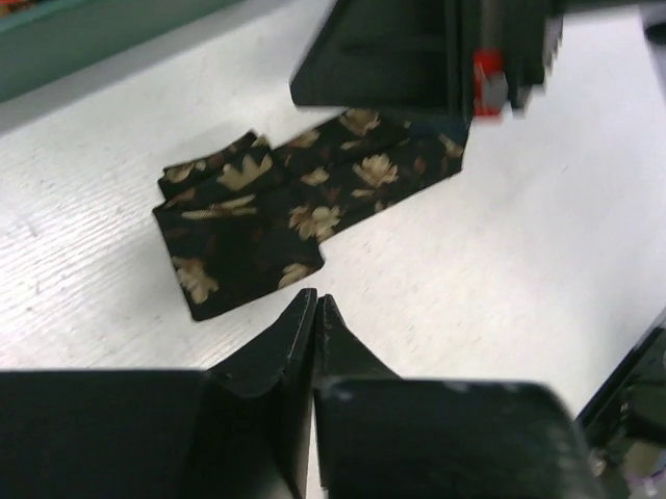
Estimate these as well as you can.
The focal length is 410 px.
Of the two, the point at <639, 376> and the point at <369, 238>, the farther is the point at <639, 376>.
The point at <435, 227> lies at roughly 0.327 meters from the camera.
The point at <230, 24> is at a depth of 0.257 meters.
The camera depth at the point at <657, 206> is 0.459 meters.
From the look of it, the point at <503, 134> is 0.357 meters from the camera.
Going straight from the point at <435, 227> to the point at <369, 238> covers 0.061 meters.
